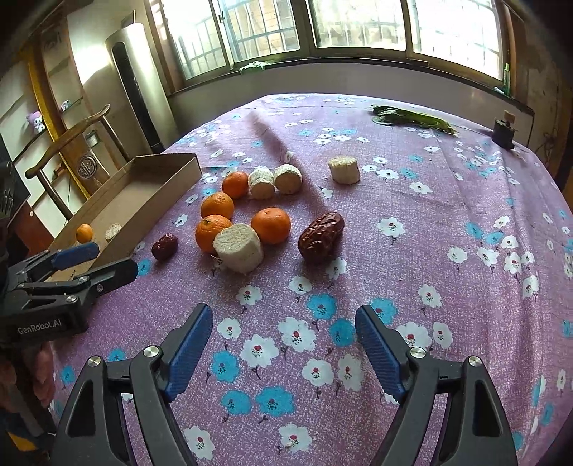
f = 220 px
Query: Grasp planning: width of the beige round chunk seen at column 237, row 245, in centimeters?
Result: 3.4 cm
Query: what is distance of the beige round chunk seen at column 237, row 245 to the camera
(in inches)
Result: 6.4 in
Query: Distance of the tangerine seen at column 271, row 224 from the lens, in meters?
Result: 0.181 m
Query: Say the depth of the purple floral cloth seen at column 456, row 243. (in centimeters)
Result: 15.7 cm
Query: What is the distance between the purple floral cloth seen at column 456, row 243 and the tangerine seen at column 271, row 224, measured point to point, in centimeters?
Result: 17.2 cm
